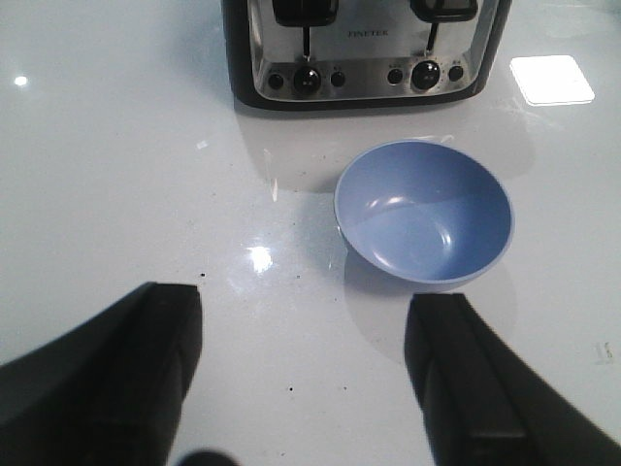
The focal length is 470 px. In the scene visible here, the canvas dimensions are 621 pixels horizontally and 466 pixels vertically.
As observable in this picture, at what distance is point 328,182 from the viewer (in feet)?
1.468

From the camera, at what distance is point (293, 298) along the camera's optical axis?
0.377 meters

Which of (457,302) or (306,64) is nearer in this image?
(457,302)

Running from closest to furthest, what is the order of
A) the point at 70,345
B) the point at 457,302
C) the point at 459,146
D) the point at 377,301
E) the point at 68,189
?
the point at 70,345 → the point at 457,302 → the point at 377,301 → the point at 68,189 → the point at 459,146

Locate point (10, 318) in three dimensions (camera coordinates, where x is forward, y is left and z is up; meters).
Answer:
(0.368, 0.231, -0.082)

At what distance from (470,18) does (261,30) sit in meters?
0.177

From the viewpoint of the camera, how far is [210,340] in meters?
0.357

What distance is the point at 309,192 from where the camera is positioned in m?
0.440

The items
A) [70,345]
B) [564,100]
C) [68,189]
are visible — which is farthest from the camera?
[564,100]

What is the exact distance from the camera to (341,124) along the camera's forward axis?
492 mm

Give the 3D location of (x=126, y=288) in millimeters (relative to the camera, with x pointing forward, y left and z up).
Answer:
(382, 148, -62)

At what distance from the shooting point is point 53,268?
0.393 m

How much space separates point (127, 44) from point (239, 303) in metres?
0.372

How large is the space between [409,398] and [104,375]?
291 mm

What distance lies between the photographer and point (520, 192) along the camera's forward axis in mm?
440

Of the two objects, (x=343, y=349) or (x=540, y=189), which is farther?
(x=540, y=189)

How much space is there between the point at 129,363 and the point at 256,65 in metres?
0.396

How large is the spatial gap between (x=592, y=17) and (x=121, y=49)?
581mm

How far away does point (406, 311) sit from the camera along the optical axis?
0.372 metres

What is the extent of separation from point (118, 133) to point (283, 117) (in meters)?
0.167

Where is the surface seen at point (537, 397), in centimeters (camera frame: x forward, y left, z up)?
(7.7, -3.6, -3.0)

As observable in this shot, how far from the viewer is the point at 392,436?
0.319 meters

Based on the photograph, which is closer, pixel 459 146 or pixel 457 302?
pixel 457 302
